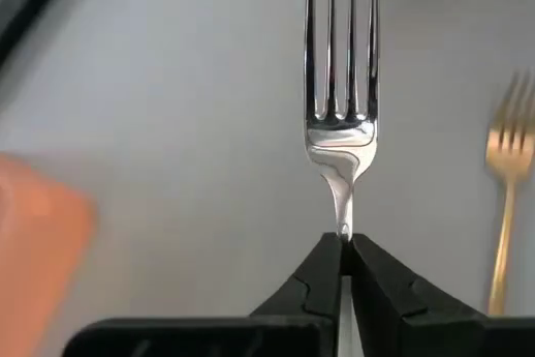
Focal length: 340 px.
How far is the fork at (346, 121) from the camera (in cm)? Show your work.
Actual span ≈ 2.3 cm
Endpoints: (305, 121), (377, 121)
Apparent span = 377 - 305 = 72 px
Depth = focal length · actual span / apparent span = 340 · 2.3 / 72 = 10.9 cm
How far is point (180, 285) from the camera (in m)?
0.212
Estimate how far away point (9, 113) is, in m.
0.238
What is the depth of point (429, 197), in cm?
20.2
